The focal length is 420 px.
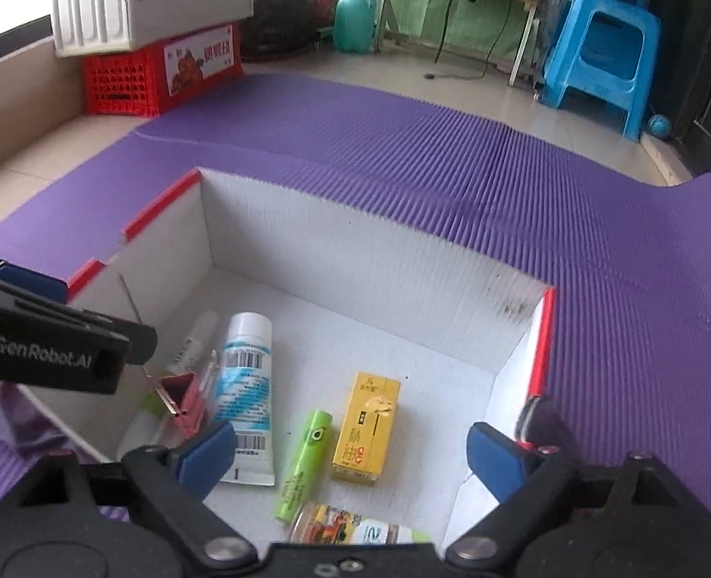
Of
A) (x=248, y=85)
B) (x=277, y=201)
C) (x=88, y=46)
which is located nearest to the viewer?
(x=277, y=201)

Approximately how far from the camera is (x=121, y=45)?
23.51 inches

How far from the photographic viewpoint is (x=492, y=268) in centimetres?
26.3

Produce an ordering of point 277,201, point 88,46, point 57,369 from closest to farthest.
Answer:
1. point 57,369
2. point 277,201
3. point 88,46

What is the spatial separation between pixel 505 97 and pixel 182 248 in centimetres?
104.6

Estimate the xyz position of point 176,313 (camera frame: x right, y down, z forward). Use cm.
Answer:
(-15.4, 1.9, 33.9)

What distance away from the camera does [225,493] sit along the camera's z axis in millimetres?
242

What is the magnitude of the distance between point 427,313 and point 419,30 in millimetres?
1574

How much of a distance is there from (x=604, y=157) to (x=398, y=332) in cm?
84.3

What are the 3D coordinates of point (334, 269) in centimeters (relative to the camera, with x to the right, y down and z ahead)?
(-1.6, -1.5, 32.2)

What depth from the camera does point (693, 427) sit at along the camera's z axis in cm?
31.8

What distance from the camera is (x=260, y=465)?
0.831 feet

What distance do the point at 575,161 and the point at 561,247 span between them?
0.368m

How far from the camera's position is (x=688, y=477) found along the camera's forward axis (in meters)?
0.277

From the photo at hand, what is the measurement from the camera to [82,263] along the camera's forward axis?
15.64 inches

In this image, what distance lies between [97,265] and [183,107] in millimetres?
645

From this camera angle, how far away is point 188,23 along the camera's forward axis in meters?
0.696

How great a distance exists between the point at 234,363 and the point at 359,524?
0.456ft

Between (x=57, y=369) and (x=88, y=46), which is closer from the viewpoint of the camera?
(x=57, y=369)

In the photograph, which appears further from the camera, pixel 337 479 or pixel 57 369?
pixel 337 479

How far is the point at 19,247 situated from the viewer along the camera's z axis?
0.409 metres

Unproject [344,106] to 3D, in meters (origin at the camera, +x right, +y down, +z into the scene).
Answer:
(-0.022, -0.364, 0.784)

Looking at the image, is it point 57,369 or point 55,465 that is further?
point 57,369
